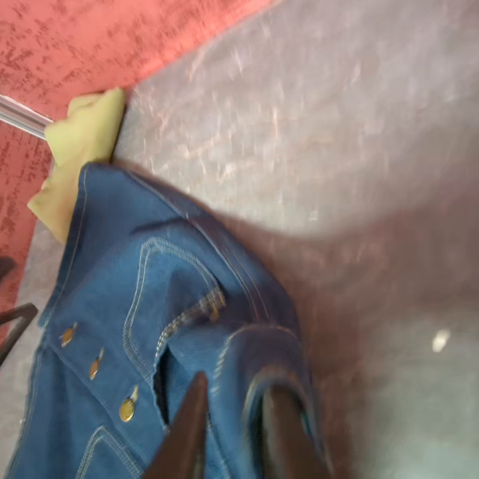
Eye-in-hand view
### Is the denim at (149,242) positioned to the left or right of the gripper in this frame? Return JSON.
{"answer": "left"}

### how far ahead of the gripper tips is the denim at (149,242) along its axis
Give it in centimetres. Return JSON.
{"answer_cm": 16.9}

